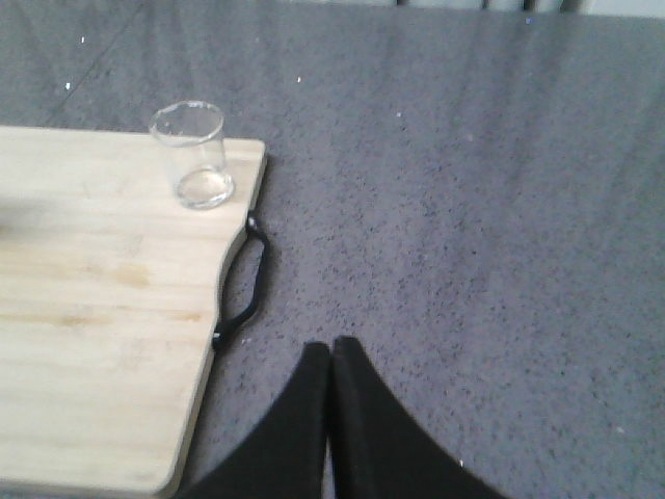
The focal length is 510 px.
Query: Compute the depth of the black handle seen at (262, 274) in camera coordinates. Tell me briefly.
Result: Looks like 33.8 centimetres.
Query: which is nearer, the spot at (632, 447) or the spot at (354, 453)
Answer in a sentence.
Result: Pretty sure it's the spot at (354, 453).
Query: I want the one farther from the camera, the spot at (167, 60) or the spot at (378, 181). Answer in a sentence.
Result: I'd go with the spot at (167, 60).
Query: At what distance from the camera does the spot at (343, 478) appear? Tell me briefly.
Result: 8.3 centimetres or so.
